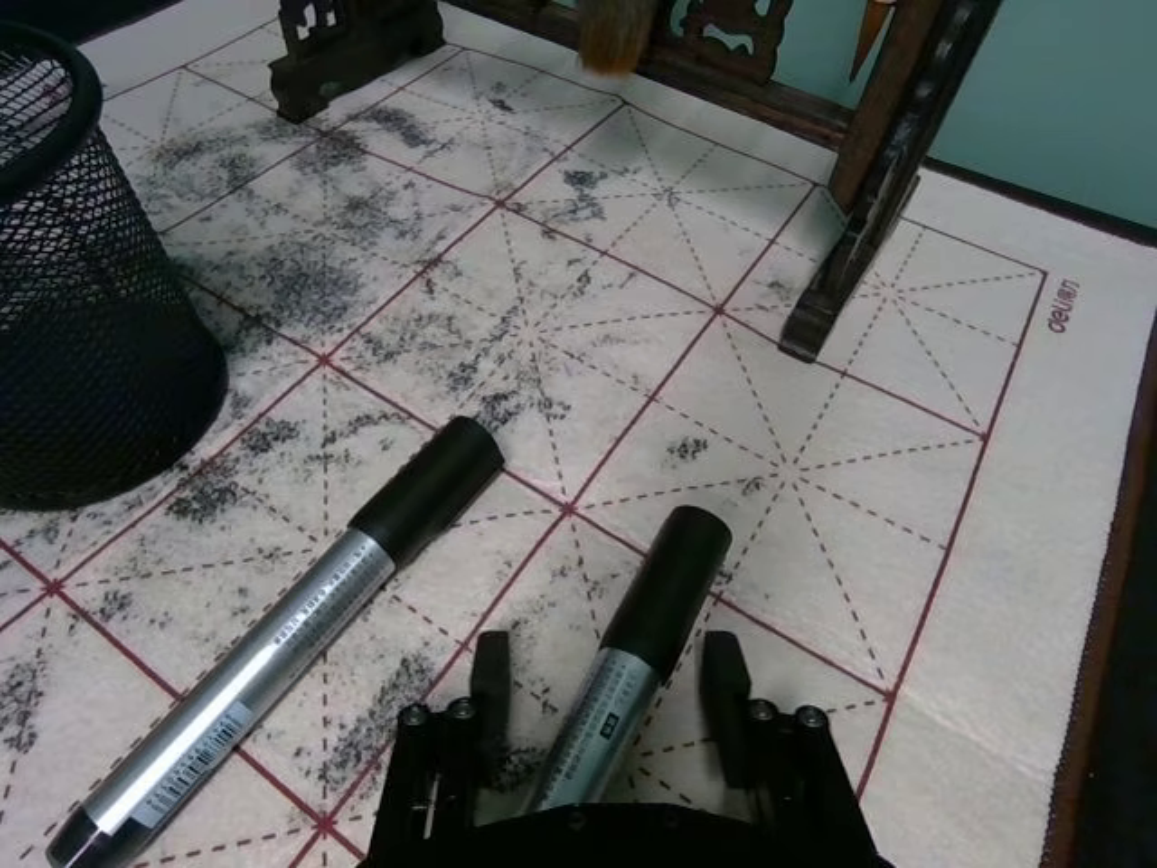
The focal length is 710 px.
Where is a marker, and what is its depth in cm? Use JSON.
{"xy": [105, 832], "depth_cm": 14.7}
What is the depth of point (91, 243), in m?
0.166
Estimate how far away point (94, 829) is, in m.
0.147
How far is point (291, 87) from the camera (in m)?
0.310
